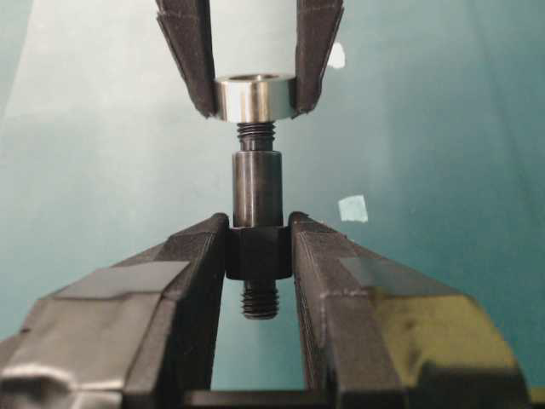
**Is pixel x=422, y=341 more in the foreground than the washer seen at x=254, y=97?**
Yes.

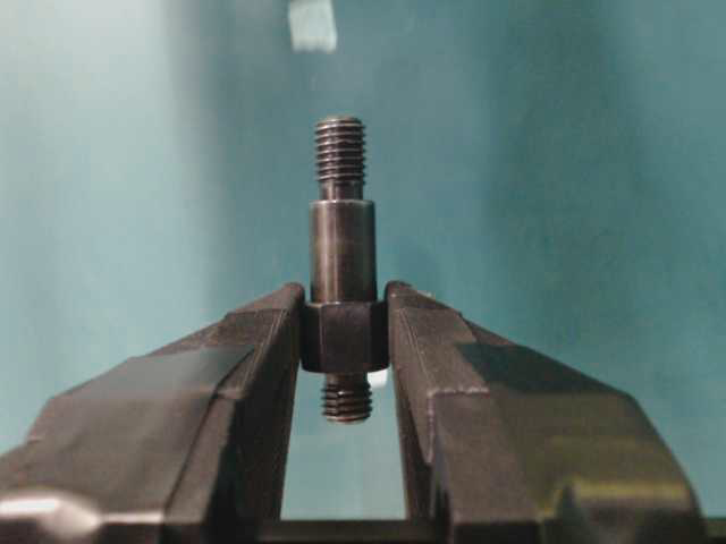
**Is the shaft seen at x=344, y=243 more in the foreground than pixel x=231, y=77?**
Yes.

